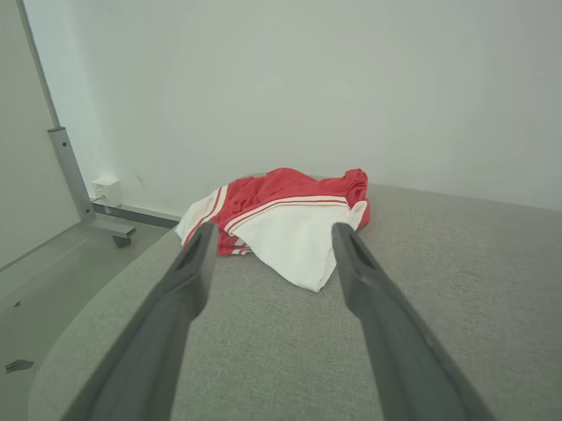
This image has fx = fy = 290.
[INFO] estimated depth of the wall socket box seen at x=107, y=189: 0.934 m
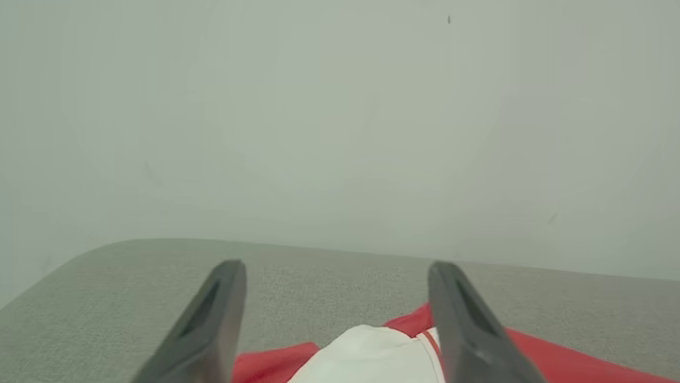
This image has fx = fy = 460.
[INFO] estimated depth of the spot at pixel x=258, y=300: 0.379 m
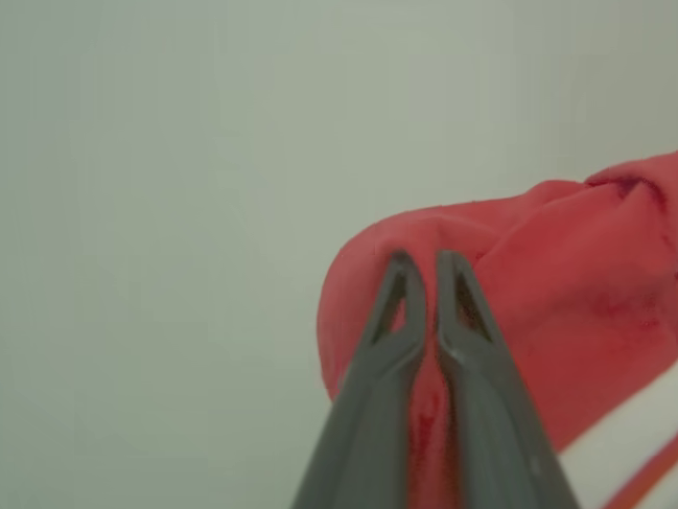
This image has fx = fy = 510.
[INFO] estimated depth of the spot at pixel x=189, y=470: 0.417 m
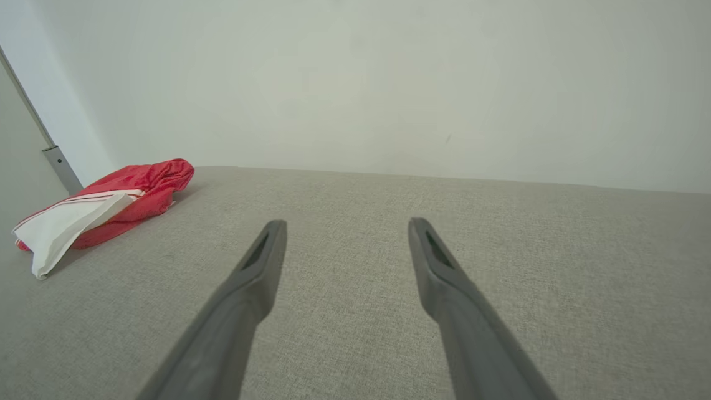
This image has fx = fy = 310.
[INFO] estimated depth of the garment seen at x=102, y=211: 0.353 m
